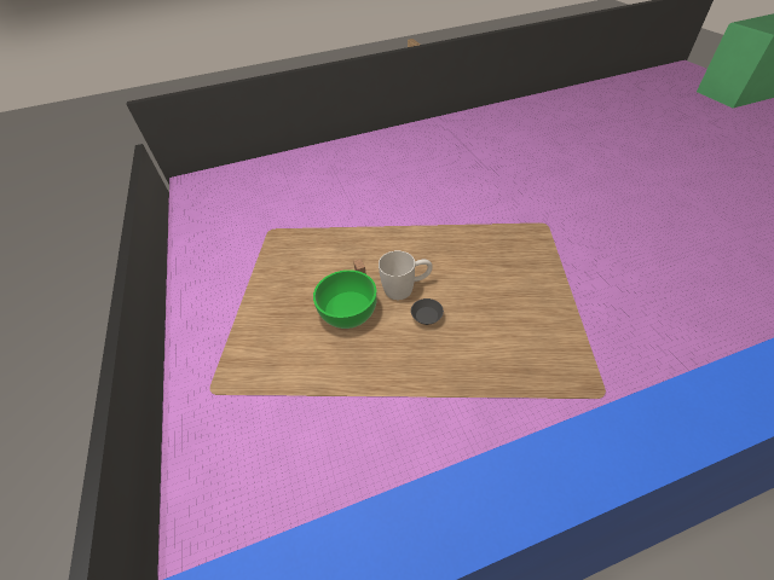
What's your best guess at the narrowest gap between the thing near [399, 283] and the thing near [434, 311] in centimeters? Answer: 3
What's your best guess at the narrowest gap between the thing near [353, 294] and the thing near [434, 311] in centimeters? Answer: 7
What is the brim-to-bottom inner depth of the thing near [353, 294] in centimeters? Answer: 5
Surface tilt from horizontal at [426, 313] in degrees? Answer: 2
